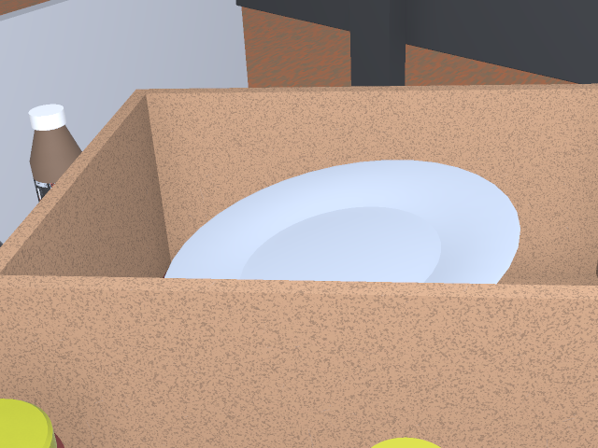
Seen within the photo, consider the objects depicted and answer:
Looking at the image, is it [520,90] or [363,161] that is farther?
[363,161]

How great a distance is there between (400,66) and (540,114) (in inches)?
9.14

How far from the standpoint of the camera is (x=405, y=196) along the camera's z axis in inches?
23.37

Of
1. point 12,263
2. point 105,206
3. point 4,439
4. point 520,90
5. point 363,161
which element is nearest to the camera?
point 4,439

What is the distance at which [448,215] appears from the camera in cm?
55.6

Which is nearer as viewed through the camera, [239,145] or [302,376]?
[302,376]

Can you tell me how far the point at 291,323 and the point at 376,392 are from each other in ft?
0.194

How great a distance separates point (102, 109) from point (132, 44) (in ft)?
0.297

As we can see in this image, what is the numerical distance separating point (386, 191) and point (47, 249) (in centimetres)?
25.6

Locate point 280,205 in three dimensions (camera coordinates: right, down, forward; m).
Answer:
(-0.014, -0.014, 0.622)

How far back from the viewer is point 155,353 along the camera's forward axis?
413 millimetres

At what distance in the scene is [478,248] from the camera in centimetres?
50.6

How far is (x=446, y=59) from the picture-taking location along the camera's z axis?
3.386m

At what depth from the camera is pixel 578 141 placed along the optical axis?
63.4 centimetres

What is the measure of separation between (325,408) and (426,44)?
0.488m

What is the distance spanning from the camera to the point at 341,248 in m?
0.560

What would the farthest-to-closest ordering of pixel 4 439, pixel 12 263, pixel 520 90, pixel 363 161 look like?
pixel 363 161 → pixel 520 90 → pixel 12 263 → pixel 4 439

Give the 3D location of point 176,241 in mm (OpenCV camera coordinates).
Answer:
(-111, 16, 722)

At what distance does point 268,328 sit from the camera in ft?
1.304

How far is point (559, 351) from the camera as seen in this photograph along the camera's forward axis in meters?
0.385

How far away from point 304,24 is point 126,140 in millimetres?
3514

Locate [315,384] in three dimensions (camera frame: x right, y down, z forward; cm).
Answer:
(0.8, 8.3, 41.1)
